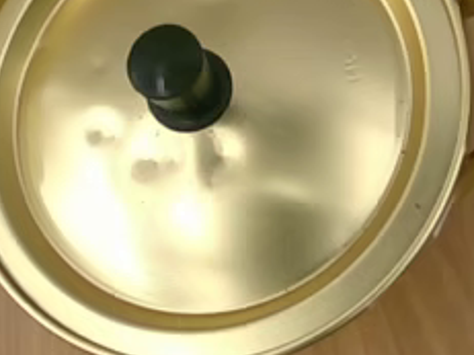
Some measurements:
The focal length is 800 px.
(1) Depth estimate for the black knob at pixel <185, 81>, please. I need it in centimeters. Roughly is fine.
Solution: 23 centimeters
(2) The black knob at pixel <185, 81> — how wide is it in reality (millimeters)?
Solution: 24 millimeters
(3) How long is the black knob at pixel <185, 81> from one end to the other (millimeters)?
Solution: 34 millimeters
